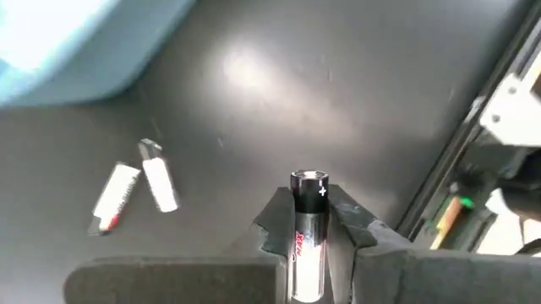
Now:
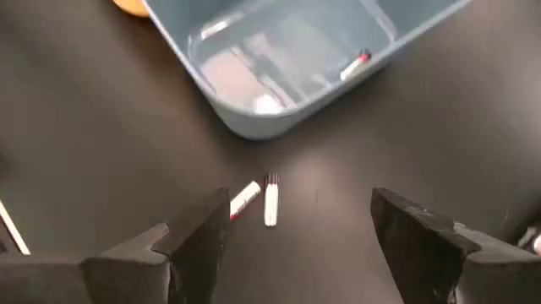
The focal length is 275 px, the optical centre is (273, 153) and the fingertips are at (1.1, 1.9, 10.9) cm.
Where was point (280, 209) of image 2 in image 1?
[177, 182]
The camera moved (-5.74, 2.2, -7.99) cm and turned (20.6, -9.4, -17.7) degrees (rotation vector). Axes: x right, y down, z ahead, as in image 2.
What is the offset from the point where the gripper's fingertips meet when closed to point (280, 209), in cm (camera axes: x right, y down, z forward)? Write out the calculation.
In image 1: (177, 182)
Lens distortion: small
Corrected for the turn = (177, 182) rotated by (-20.6, 9.4, 17.7) degrees = (199, 259)
Parallax in x = 199 - 280 = -81 px
Pixels from centre = 199 - 273 = -74 px
Depth = (focal length · move right - pixels from centre · move ahead) / parallax = (275 · (-5.74) - (-74) · (-7.99)) / (-81) = (-1578.5 - 591.26) / (-81) = -2169.76 / (-81) = 26.8 cm
Right of the camera = (x - centre x) · depth / focal length = (280 - 273) · 26.8 / 275 = 0.7 cm
Down from the camera = (y - centre y) · depth / focal length = (209 - 153) · 26.8 / 275 = 5.5 cm
From the fingertips = (right, down, depth) - fingertips = (0.7, 5.5, 26.8) - (1.1, 1.9, 10.9) = (-0.4, 3.6, 15.9) cm
Between the fingers? no
